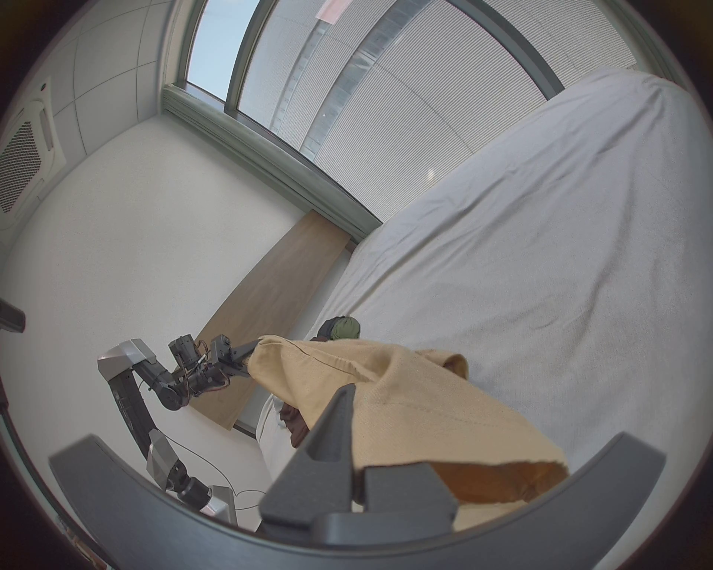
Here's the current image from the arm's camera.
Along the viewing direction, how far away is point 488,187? 18.4 in.
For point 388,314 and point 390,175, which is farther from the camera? Point 390,175.
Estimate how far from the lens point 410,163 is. 41.6 in.
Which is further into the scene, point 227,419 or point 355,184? Point 355,184.
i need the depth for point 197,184 42.5 in.
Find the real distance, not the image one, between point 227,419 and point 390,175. 66.6 in.
